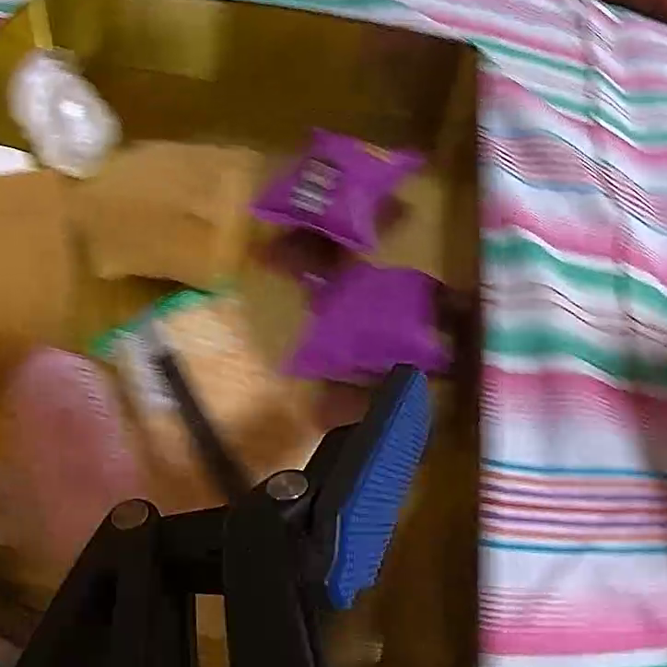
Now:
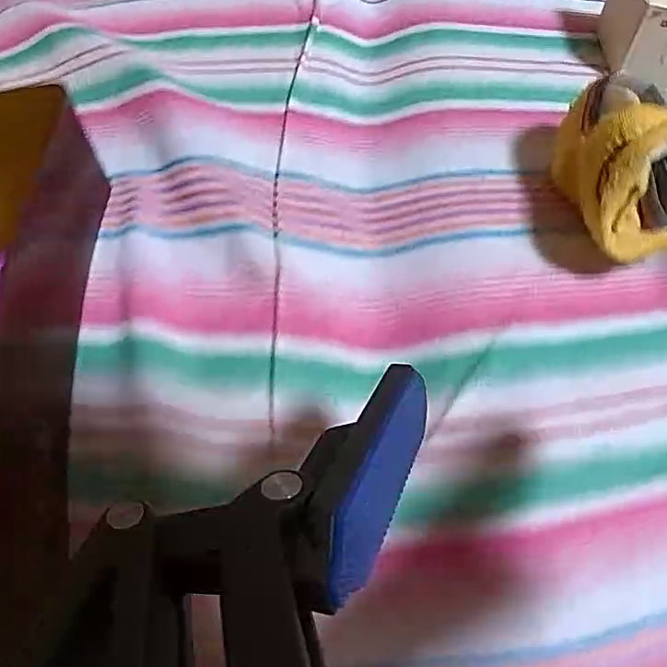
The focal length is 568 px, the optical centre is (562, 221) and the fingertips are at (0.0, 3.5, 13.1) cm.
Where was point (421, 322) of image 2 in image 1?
out of view
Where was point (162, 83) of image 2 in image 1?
[504, 72]
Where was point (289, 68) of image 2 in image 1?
[578, 91]
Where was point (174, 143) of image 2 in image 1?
[529, 120]
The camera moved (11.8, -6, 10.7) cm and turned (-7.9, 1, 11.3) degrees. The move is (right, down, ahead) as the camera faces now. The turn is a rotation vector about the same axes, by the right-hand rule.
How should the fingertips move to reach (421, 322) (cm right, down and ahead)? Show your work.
Same point in image 1: out of view, so can't triangulate
Depth by eye ≈ 18.9 cm
Right of the camera ≈ -4.9 cm
Down from the camera ≈ 3.5 cm
Offset = (right, down, depth) - fingertips = (-4.9, 3.5, 18.9) - (0.0, 3.5, 13.1) = (-4.9, 0.0, 5.8) cm
Between the fingers? no
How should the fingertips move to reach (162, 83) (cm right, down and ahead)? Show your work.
Same point in image 1: (504, 72)
Lens distortion: too large to triangulate
Depth by eye ≈ 20.3 cm
Right of the camera ≈ -18.0 cm
Down from the camera ≈ -6.2 cm
Offset = (right, down, depth) - fingertips = (-18.0, -6.2, 20.3) - (0.0, 3.5, 13.1) = (-18.0, -9.7, 7.2) cm
Between the fingers? no
